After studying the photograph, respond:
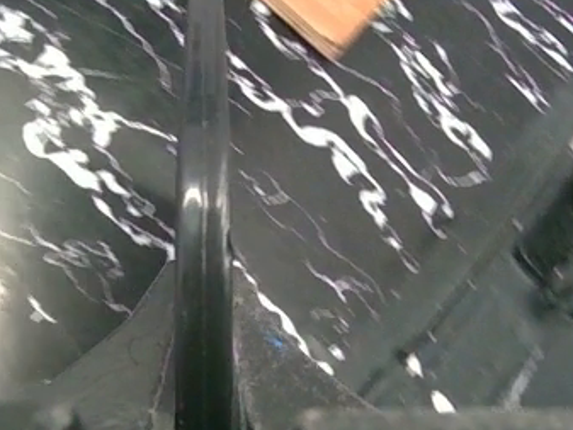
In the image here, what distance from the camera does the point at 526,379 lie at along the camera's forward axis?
49.1 centimetres

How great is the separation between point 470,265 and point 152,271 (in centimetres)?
22.6

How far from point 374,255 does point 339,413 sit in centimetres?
44.3

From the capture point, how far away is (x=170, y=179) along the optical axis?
0.43m

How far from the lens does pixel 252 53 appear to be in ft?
1.63

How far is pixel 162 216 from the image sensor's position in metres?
0.41

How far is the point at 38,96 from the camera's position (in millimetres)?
408

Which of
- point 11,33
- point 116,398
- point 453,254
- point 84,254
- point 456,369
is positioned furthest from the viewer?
point 453,254

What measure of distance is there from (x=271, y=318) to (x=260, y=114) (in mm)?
137

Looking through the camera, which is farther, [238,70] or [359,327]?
[238,70]

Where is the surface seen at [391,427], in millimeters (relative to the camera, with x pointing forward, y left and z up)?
(34, -5, -10)

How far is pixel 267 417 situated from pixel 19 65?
38.5 cm

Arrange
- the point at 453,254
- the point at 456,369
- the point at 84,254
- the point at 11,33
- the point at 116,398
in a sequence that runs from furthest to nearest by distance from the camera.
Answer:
the point at 453,254
the point at 456,369
the point at 11,33
the point at 84,254
the point at 116,398

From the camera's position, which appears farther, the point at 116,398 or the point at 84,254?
the point at 84,254

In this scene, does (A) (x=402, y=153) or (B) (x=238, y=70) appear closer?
(B) (x=238, y=70)

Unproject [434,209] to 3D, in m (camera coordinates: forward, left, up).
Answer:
(0.514, -0.099, 0.004)

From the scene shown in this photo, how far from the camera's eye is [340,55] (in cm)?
53.4

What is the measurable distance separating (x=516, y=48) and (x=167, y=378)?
23.90 inches

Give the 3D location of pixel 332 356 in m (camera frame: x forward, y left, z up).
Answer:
(0.432, -0.025, -0.081)

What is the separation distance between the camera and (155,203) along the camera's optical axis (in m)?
0.42

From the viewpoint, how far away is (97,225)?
1.294ft

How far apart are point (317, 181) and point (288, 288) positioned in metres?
0.08

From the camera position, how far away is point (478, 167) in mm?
552
